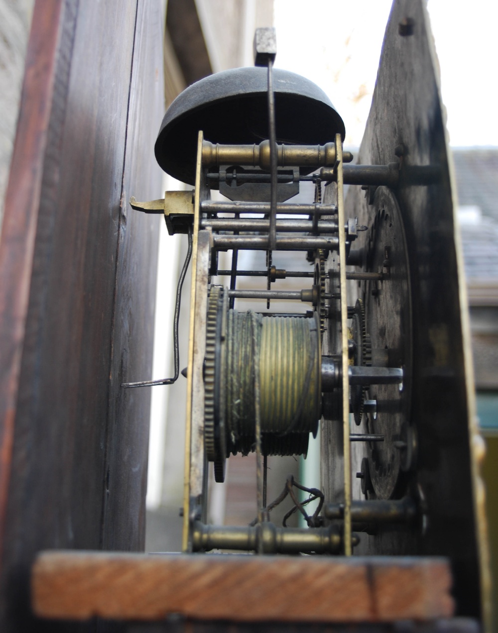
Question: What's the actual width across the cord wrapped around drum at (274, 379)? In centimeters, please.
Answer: 5 centimeters

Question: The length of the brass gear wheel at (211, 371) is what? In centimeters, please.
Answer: 7 centimeters

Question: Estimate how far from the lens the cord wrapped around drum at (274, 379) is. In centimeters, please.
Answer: 36 centimeters

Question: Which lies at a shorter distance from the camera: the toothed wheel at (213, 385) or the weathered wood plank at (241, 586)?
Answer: the weathered wood plank

